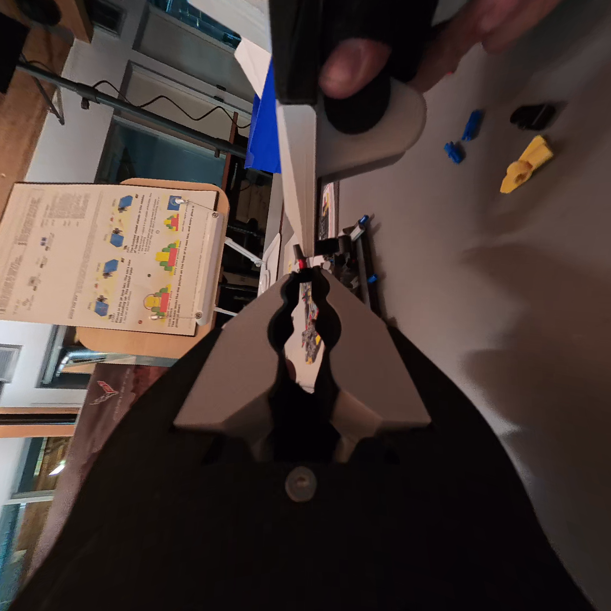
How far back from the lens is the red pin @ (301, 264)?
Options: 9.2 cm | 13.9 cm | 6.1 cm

13.9 cm

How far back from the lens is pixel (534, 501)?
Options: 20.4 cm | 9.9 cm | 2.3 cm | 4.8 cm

9.9 cm

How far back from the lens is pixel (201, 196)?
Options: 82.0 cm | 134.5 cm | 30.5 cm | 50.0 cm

50.0 cm

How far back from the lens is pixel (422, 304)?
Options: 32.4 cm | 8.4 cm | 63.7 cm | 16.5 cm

16.5 cm

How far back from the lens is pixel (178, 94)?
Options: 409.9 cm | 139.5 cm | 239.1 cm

409.9 cm

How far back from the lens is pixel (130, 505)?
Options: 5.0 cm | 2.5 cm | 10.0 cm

5.0 cm

